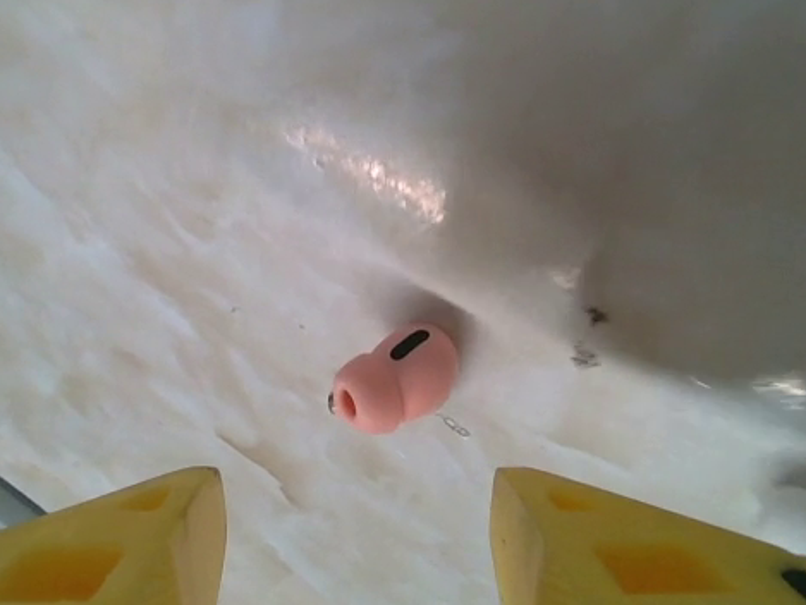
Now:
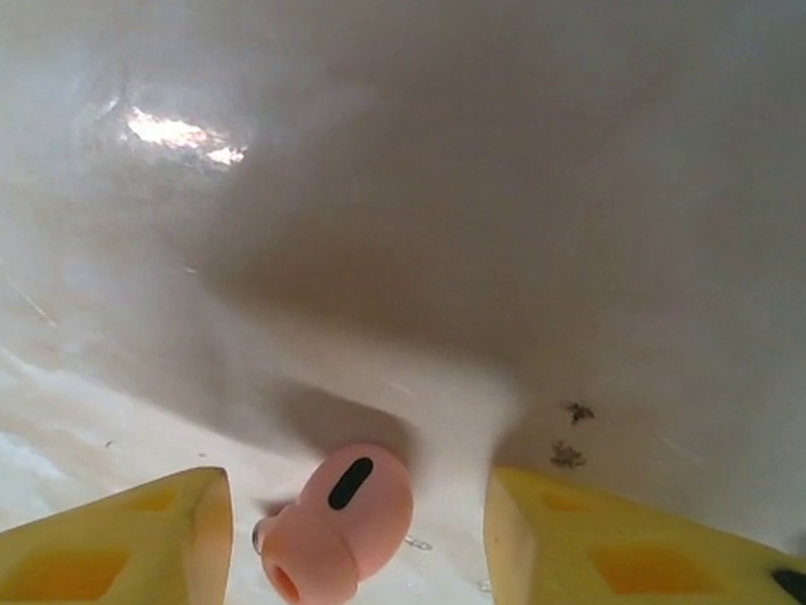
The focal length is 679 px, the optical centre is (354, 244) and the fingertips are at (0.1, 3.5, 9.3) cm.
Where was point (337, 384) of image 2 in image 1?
[415, 275]
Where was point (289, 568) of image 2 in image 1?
[353, 390]
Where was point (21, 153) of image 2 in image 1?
[221, 67]
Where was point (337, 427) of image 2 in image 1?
[408, 308]
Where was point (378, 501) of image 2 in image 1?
[429, 359]
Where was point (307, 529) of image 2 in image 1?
[371, 367]
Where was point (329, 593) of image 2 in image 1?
[380, 420]
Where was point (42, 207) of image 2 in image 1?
[224, 107]
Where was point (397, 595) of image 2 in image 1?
[436, 479]
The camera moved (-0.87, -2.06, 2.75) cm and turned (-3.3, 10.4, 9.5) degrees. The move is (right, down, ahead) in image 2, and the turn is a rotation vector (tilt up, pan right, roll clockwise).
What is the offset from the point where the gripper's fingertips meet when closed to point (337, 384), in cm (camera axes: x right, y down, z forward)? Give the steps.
In image 1: (415, 275)
Lens distortion: small
Corrected for the turn = (415, 275) rotated by (3.3, -10.4, -9.5) degrees = (293, 236)
Disparity in y = 236 - 384 = -148 px
Pixels from centre = 236 - 244 = -8 px
Depth = (focal length × move down - pixels from centre × move ahead) / disparity = (679 × (-2.06) - (-8) × 2.75) / (-148) = (-1398.74 - (-22)) / (-148) = -1376.74 / (-148) = 9.3 cm
Right of the camera = (x - centre x) × depth / focal length = (337 - 354) × 9.3 / 679 = -0.2 cm
Down from the camera = (y - centre y) × depth / focal length = (384 - 244) × 9.3 / 679 = 1.9 cm
From the fingertips = (right, down, depth) - fingertips = (-0.2, 1.9, 9.3) - (0.1, 3.5, 9.3) = (-0.3, -1.6, 0.0) cm
If I closed now, would that point be between the fingertips? maybe
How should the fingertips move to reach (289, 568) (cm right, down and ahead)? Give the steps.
In image 1: (353, 390)
Lens distortion: small
Corrected for the turn = (353, 390) rotated by (3.3, -10.4, -9.5) degrees = (251, 360)
Disparity in y = 360 - 568 = -208 px
Pixels from centre = 360 - 244 = 116 px
Depth = (focal length × move down - pixels from centre × move ahead) / disparity = (679 × (-2.06) - 116 × 2.75) / (-208) = (-1398.74 - 319) / (-208) = -1717.74 / (-208) = 8.3 cm
Right of the camera = (x - centre x) × depth / focal length = (289 - 354) × 8.3 / 679 = -0.8 cm
Down from the camera = (y - centre y) × depth / focal length = (568 - 244) × 8.3 / 679 = 4.0 cm
From the fingertips = (right, down, depth) - fingertips = (-0.8, 4.0, 8.3) - (0.1, 3.5, 9.3) = (-0.9, 0.5, -1.0) cm
If I closed now, would that point be between the fingertips? yes
